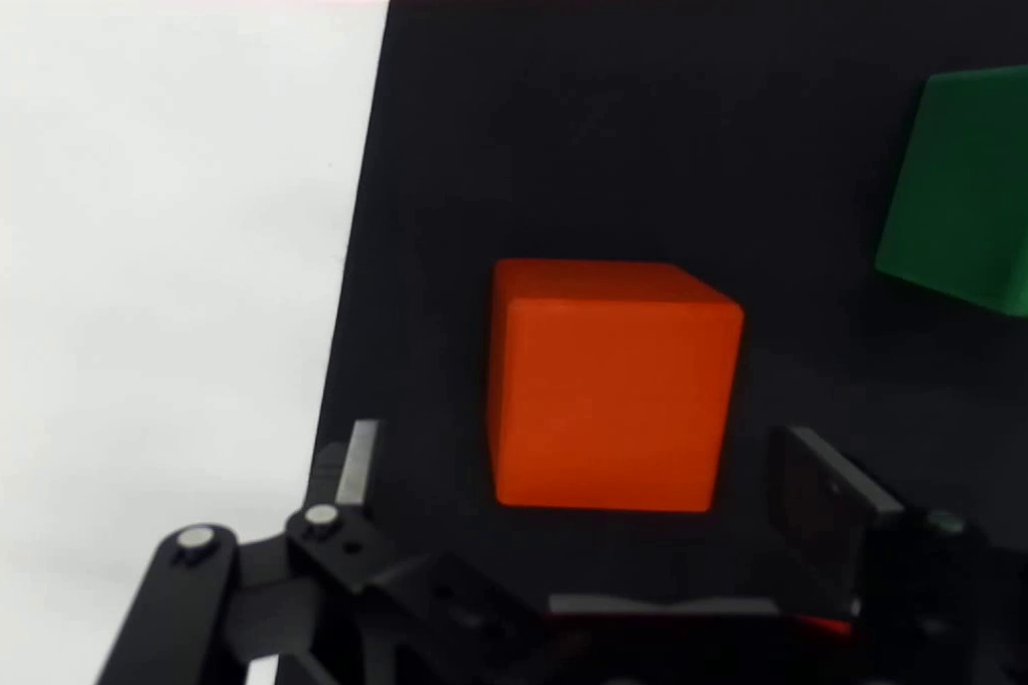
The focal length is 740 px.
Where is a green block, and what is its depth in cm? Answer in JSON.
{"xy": [1001, 191], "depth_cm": 15.8}
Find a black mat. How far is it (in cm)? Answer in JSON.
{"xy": [608, 132], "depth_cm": 19.9}
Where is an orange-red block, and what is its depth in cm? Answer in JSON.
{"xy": [613, 402], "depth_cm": 16.1}
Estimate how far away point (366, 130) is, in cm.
20.2
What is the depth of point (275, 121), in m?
0.203
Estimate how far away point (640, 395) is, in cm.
16.0
